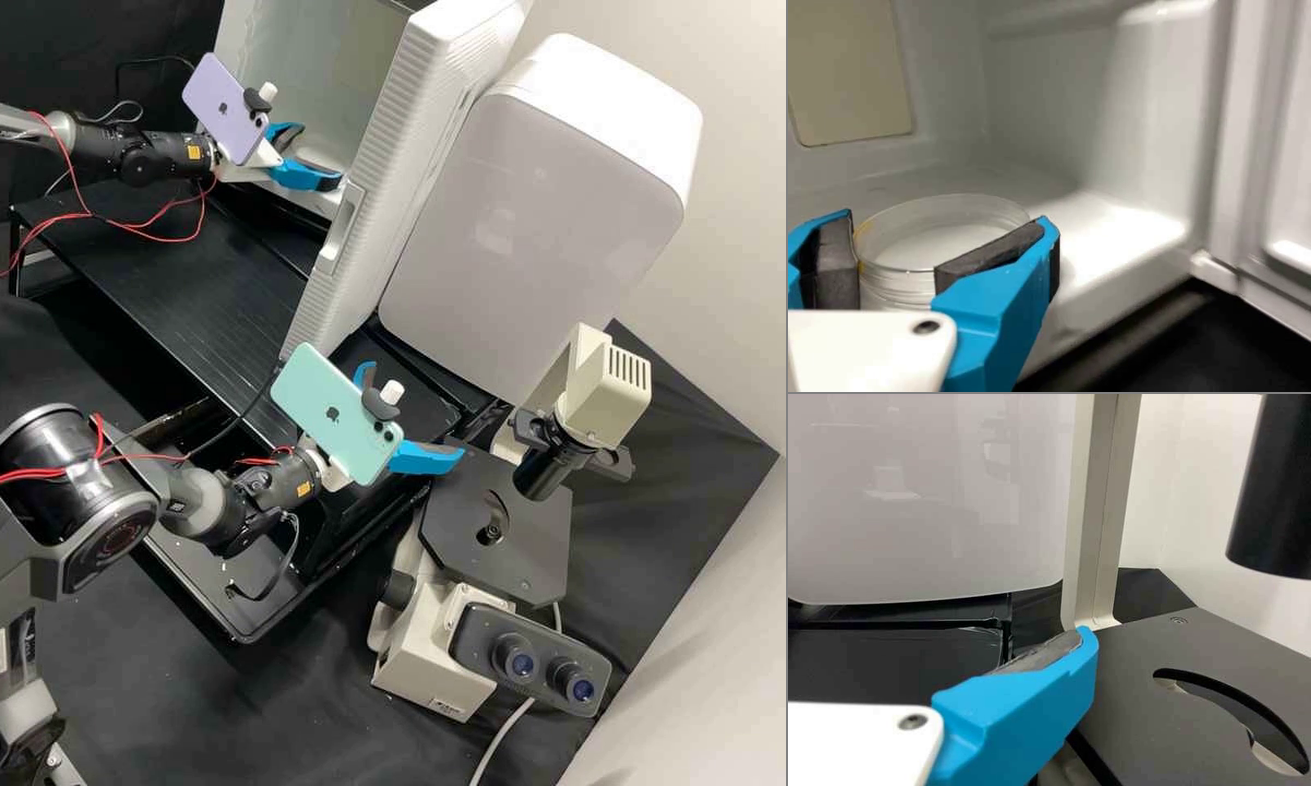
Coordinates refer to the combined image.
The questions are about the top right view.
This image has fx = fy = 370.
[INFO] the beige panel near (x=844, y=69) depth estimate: 34.1 centimetres
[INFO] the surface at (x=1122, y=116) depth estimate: 23.8 centimetres
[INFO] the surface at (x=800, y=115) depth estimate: 33.2 centimetres
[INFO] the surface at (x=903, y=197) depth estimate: 31.2 centimetres
